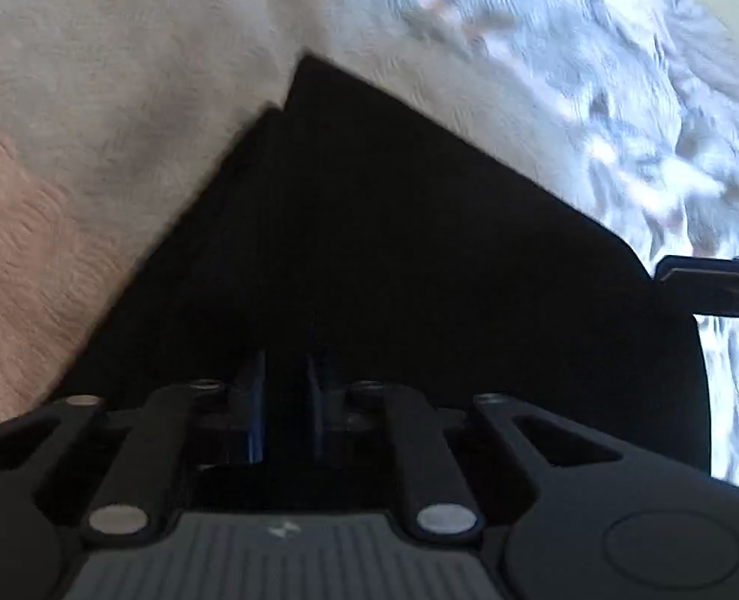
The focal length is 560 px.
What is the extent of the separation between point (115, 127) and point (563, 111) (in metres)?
0.274

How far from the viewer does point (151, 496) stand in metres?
0.066

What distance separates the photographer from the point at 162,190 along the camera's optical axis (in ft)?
0.558

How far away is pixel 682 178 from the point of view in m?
0.419

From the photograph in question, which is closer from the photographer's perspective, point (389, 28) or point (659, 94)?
point (389, 28)

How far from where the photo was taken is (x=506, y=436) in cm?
8.6

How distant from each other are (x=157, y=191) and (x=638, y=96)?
434 mm

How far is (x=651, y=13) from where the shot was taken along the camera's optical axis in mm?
579

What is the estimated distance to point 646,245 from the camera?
32.9cm

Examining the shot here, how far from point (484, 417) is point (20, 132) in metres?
0.153

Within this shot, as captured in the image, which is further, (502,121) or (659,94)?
(659,94)

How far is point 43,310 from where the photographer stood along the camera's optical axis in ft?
0.452

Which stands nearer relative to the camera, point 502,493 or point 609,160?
point 502,493

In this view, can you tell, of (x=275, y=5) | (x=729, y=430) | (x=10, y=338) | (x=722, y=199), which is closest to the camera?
(x=10, y=338)

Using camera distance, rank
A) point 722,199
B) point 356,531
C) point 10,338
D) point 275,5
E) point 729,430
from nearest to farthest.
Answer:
point 356,531 < point 10,338 < point 275,5 < point 729,430 < point 722,199

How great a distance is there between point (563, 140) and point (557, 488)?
284 mm

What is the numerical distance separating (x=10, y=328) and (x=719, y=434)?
1.327 ft

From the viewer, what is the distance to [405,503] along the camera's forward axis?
0.069m

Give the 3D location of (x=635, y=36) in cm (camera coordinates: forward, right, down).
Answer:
(52.5, 30.7, -27.8)

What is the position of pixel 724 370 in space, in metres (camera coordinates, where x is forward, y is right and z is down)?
(0.358, 0.268, 0.060)

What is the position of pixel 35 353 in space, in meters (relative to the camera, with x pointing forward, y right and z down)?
(0.134, -0.091, 0.017)

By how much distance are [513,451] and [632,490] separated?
2.0cm

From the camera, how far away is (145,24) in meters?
0.180
